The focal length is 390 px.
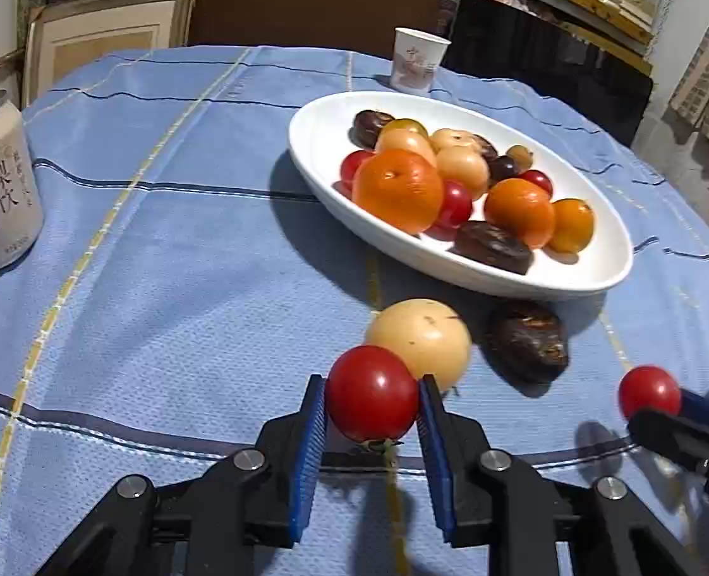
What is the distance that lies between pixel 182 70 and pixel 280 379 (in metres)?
0.45

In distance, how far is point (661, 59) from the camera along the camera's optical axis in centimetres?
110.9

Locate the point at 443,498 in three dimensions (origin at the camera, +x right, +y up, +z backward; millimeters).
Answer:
(18, -43, -70)

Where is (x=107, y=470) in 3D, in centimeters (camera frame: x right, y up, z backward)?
(-8.9, -6.4, -10.7)

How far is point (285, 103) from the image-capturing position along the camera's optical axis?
357 millimetres

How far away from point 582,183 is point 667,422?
0.817 feet

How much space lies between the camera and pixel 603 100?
1.23 meters

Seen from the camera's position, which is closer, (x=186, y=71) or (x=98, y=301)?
(x=98, y=301)

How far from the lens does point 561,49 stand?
1.08 metres

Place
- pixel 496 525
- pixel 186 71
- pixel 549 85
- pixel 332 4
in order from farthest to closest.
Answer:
pixel 549 85
pixel 332 4
pixel 186 71
pixel 496 525

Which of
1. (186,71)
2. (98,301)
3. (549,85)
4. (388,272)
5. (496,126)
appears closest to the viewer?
(98,301)

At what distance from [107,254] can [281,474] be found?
16.3 cm

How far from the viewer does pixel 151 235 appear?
19.2cm

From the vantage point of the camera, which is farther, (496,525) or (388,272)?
(388,272)

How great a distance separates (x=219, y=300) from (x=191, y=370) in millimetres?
39

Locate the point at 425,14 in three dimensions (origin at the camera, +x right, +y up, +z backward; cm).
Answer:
(23.2, 93.6, -107.1)

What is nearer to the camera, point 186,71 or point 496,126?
point 496,126

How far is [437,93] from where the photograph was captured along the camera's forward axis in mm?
492

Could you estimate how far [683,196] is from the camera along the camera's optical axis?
1.18 metres

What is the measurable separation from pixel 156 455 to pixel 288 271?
11.0 centimetres

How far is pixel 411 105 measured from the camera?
33.0 centimetres

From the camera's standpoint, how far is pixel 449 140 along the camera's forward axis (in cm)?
26.4

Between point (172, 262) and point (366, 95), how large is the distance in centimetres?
22.1
